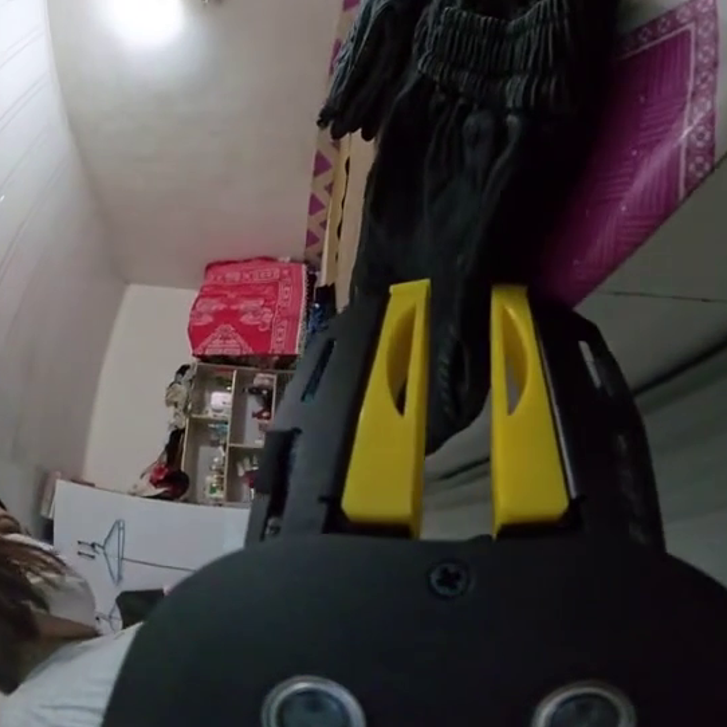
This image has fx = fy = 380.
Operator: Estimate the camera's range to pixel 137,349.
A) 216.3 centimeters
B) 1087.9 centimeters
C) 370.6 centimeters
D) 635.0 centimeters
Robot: C
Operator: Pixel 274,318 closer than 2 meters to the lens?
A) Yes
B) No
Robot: B
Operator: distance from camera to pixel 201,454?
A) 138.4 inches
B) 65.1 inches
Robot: A
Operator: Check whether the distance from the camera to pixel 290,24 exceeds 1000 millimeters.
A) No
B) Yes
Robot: B
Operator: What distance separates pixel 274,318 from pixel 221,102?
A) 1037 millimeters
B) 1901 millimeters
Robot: B
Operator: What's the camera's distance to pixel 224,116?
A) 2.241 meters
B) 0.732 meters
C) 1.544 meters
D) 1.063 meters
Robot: A
